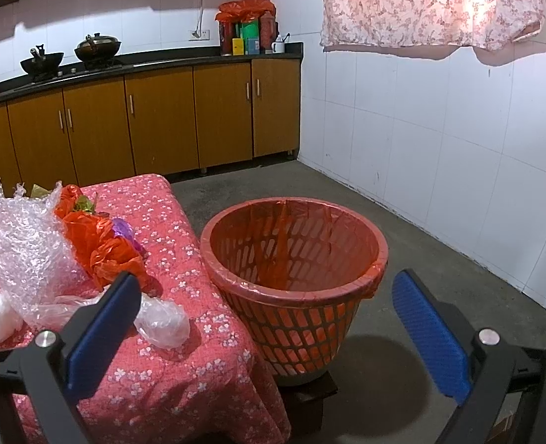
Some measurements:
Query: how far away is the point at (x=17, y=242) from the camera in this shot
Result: 0.248 m
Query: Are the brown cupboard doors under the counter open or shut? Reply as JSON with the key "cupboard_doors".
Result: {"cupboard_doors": "shut"}
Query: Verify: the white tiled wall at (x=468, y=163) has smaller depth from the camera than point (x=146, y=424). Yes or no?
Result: No
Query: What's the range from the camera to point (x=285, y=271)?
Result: 0.615 m
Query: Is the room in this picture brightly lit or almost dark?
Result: Brightly lit
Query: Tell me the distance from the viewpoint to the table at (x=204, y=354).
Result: 0.274 m
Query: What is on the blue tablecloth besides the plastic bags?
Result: The tablecloth is red, not blue.
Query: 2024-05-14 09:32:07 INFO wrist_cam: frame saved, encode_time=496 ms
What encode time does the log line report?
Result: The log line reports an encode time of 496 ms.
